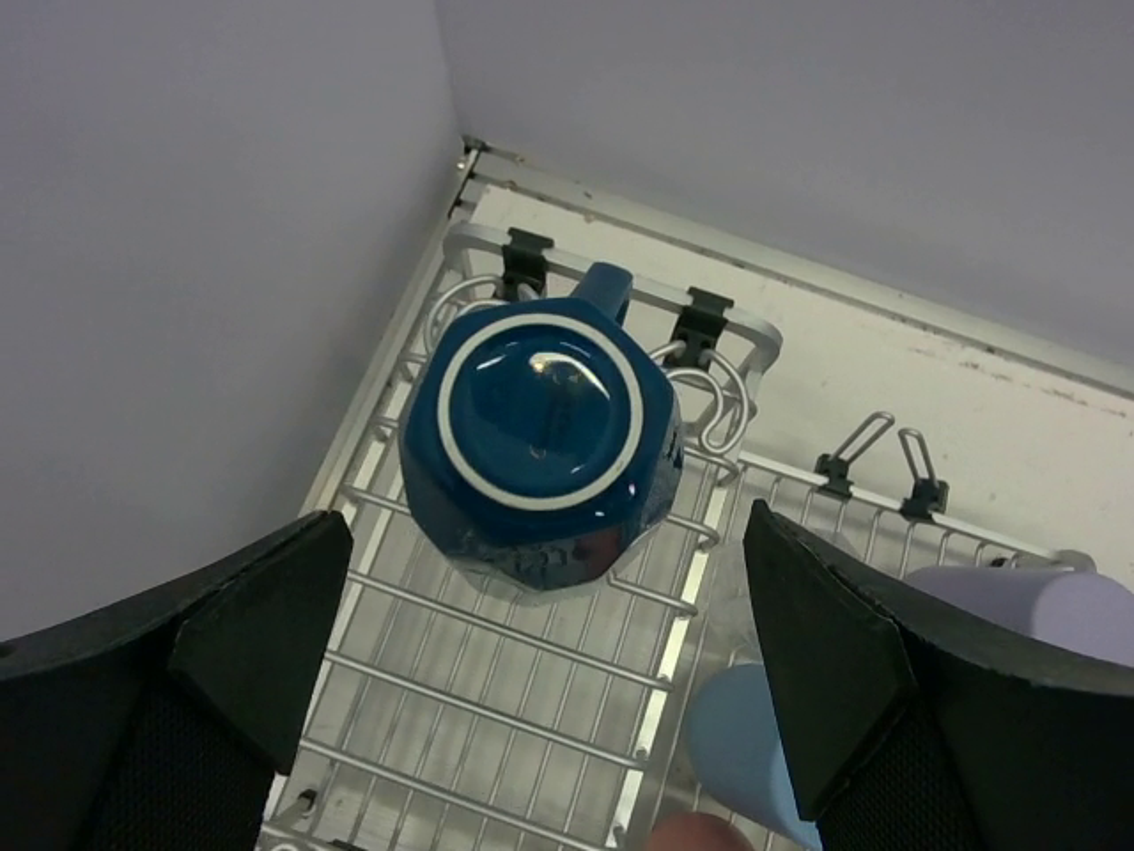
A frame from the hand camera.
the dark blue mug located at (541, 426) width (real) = 69mm
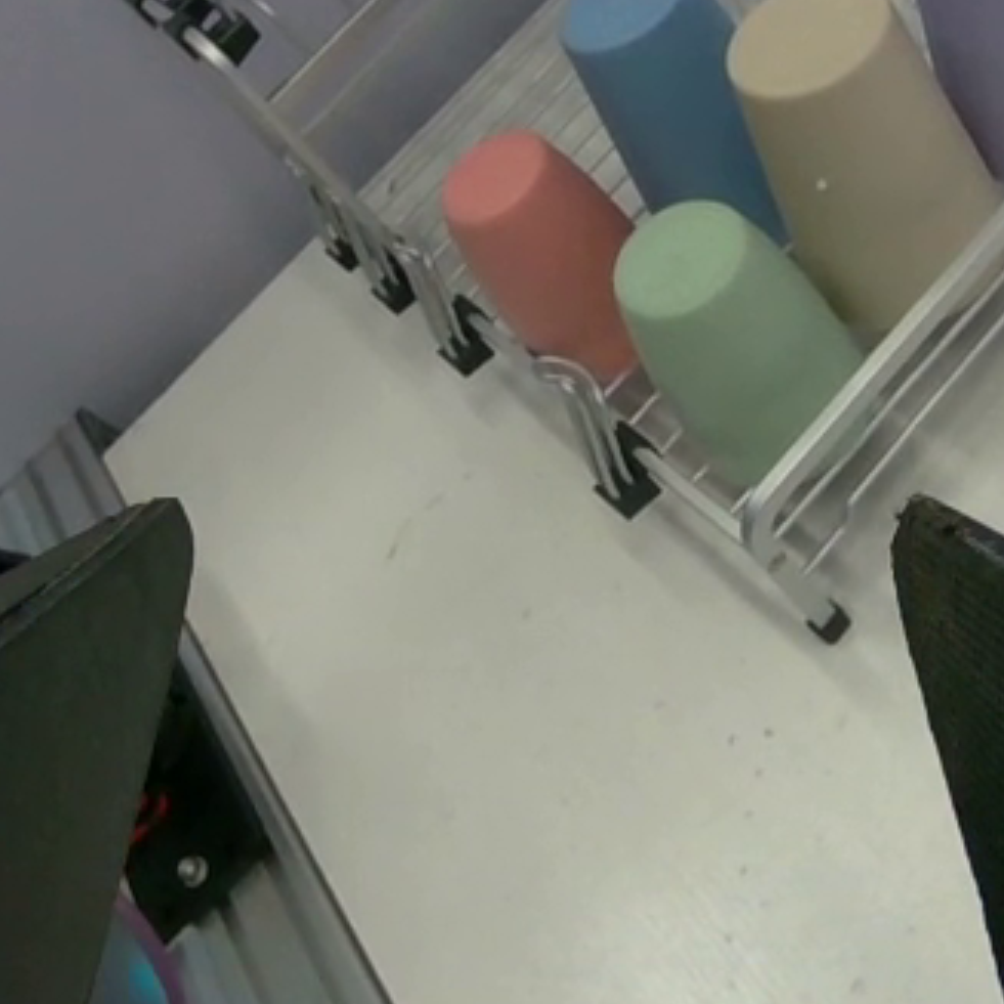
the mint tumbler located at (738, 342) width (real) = 66mm
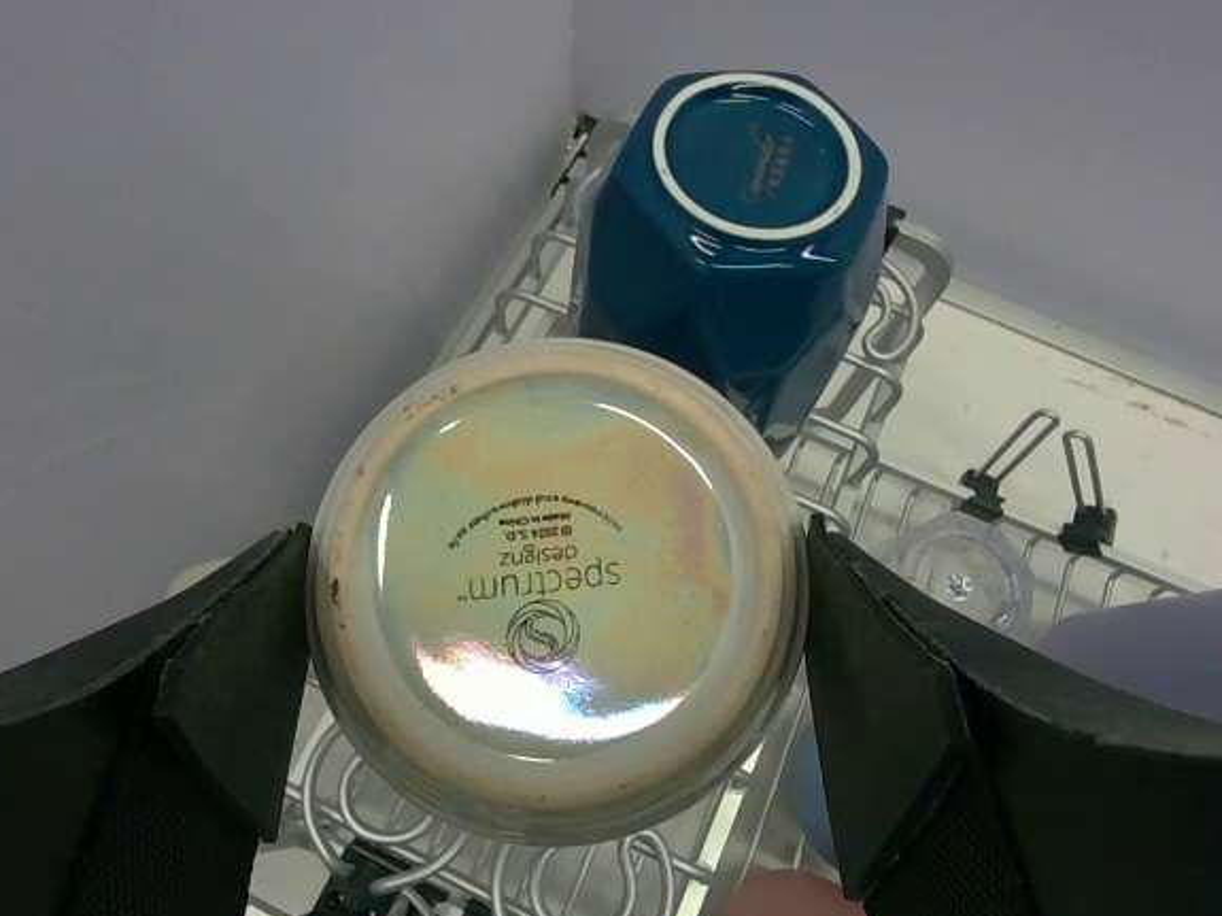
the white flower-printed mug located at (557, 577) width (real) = 81mm
